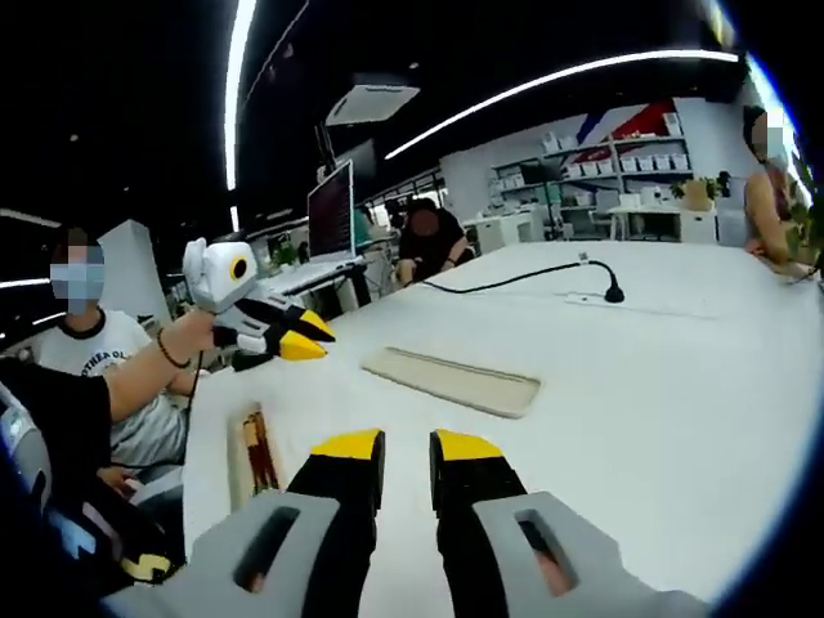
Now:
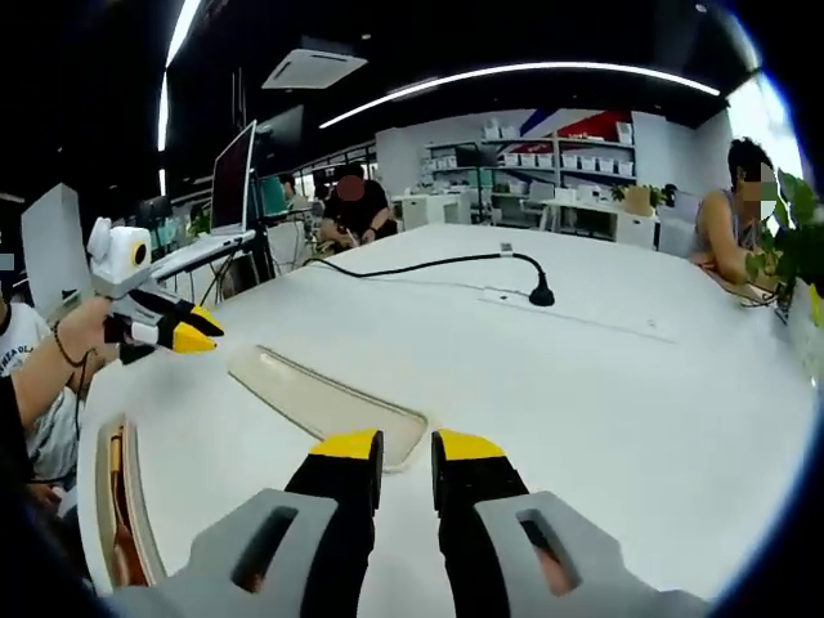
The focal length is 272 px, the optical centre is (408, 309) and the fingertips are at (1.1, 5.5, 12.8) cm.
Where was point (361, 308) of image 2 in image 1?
[468, 316]
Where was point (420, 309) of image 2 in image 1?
[519, 312]
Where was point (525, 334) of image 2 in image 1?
[605, 327]
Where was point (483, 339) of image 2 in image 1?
[572, 329]
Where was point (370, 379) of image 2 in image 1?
[491, 361]
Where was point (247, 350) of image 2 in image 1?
[378, 351]
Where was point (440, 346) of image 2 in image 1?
[541, 336]
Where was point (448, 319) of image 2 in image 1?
[543, 317]
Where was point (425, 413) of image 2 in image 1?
[540, 379]
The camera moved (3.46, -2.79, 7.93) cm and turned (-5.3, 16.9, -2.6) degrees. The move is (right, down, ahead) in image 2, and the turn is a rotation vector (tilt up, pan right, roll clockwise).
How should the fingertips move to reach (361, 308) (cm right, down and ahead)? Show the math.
Match in image 1: (468, 316)
Lens distortion: too large to triangulate
Estimated depth ≈ 37.4 cm
Right of the camera = (x − centre x) × depth / focal length = (361 − 408) × 37.4 / 272 = -6.5 cm
Down from the camera = (y − centre y) × depth / focal length = (308 − 309) × 37.4 / 272 = -0.1 cm
From the fingertips = (right, down, depth) − fingertips = (-6.5, -0.1, 37.4) − (1.1, 5.5, 12.8) = (-7.6, -5.6, 24.6) cm
Would the fingertips close on that exact spot? no
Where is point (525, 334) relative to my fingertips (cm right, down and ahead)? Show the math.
Match in image 1: (605, 327)
Lens distortion: too large to triangulate
Estimated depth ≈ 27.5 cm
Right of the camera ≈ 12.7 cm
Down from the camera ≈ 2.7 cm
From the fingertips = (right, down, depth) − fingertips = (12.7, 2.7, 27.5) − (1.1, 5.5, 12.8) = (11.6, -2.8, 14.7) cm
Would the fingertips close on that exact spot? no
